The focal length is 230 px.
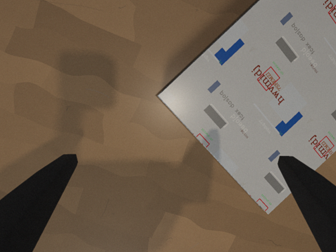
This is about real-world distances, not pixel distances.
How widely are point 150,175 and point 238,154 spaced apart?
88 mm

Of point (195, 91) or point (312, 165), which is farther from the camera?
point (312, 165)

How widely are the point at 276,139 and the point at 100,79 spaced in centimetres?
17.5

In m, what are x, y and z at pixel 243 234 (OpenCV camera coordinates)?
(0.081, 0.116, 0.249)

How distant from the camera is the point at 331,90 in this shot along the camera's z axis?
0.734 ft

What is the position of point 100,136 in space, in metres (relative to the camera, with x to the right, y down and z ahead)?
(-0.064, 0.010, 0.221)

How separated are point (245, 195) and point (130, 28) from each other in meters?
0.200

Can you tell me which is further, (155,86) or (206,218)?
(206,218)

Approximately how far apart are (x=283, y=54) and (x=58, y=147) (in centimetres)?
22.4

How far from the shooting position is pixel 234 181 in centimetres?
24.1

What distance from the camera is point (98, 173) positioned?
22.5 cm

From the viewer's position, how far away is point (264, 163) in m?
0.225

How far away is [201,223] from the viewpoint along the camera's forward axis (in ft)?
0.796

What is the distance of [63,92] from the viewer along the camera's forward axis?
0.698 feet

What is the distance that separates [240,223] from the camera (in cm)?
24.7

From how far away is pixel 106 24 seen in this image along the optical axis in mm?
210

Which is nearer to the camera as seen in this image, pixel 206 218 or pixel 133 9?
pixel 133 9
